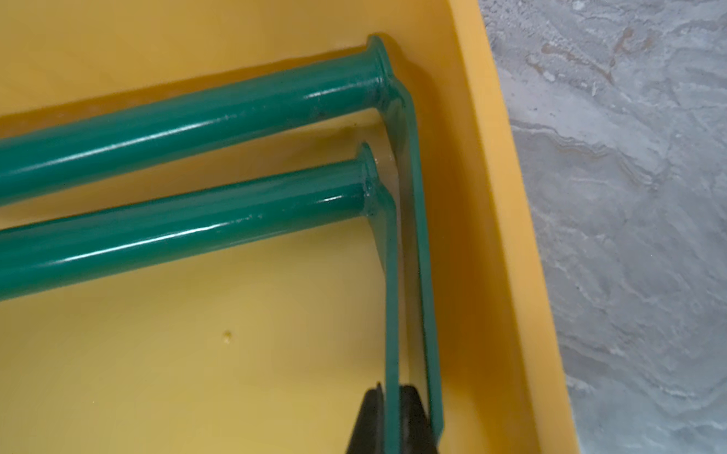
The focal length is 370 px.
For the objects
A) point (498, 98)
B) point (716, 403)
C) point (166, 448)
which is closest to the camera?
point (498, 98)

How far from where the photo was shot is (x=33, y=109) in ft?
0.564

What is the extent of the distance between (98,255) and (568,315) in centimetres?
17.5

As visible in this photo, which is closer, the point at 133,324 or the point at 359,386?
the point at 359,386

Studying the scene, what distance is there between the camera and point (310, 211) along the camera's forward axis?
0.442 ft

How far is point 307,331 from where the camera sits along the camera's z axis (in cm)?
15.6

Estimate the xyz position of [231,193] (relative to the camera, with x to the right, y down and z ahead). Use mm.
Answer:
(-47, -12, 137)

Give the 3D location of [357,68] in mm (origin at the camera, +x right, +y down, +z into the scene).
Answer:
(-2, -54, 131)

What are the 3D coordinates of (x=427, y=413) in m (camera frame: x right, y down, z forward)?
(0.016, 0.041, 0.090)

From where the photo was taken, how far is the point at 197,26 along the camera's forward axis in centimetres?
14.1

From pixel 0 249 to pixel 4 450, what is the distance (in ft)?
0.289

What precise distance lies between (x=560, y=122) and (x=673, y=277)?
2.94 inches

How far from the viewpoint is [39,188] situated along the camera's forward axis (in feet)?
0.480

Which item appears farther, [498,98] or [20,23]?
[20,23]

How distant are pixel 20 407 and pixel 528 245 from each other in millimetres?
214

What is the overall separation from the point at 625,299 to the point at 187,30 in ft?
0.644

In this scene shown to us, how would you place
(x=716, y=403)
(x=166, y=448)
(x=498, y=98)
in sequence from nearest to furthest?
(x=498, y=98)
(x=716, y=403)
(x=166, y=448)

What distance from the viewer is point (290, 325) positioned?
15.8 cm

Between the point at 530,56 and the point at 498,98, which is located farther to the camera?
the point at 530,56

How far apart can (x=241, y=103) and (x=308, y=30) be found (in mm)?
37

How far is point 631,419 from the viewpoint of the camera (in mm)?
131

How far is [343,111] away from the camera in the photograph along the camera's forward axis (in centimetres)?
13.8

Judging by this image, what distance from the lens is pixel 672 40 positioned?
15.7cm
